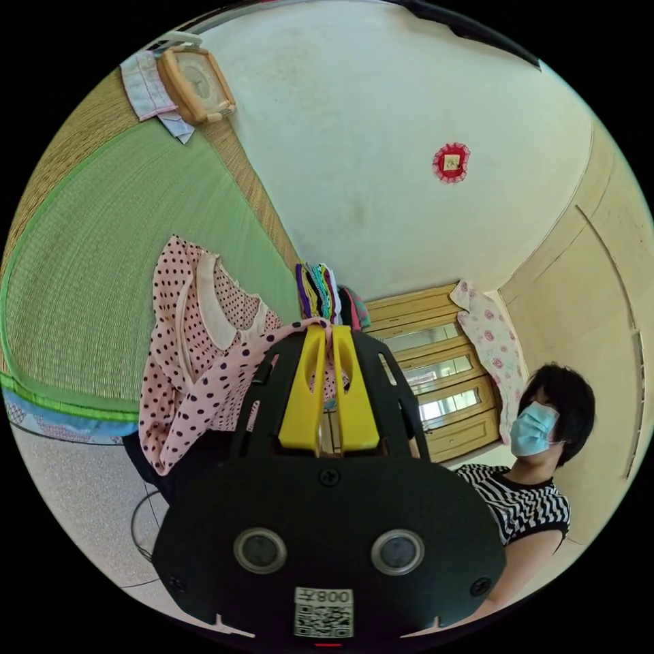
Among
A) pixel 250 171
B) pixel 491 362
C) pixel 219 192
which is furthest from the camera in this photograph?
pixel 491 362

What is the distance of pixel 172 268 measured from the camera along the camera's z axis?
12.29 inches

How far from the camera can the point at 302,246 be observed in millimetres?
1529

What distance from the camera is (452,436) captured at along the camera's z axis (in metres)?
1.840

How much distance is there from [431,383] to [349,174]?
2.297 meters

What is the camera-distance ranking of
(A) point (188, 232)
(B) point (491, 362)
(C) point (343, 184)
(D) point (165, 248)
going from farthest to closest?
(B) point (491, 362)
(C) point (343, 184)
(A) point (188, 232)
(D) point (165, 248)

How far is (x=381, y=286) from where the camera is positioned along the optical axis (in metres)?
2.327

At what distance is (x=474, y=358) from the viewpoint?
204.5 centimetres

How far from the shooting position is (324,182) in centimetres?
100.0

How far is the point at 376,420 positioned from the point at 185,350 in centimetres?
40.7

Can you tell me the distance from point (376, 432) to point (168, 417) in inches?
14.37

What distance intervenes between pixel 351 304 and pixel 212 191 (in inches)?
67.37

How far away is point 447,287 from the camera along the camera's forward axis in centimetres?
238.6

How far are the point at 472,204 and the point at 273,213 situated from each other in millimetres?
1640

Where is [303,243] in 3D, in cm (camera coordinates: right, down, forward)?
(-20.9, -72.7, 150.1)

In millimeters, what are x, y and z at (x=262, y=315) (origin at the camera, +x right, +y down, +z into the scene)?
(-269, -63, 754)

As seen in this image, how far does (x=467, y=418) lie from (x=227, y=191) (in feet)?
9.765

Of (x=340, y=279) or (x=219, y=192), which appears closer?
(x=219, y=192)

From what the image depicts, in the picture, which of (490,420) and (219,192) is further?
(490,420)

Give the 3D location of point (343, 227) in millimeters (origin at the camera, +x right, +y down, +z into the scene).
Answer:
(114, -814, 1384)

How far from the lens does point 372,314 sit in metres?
2.510

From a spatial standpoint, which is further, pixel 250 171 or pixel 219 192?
pixel 250 171

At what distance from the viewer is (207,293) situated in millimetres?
446
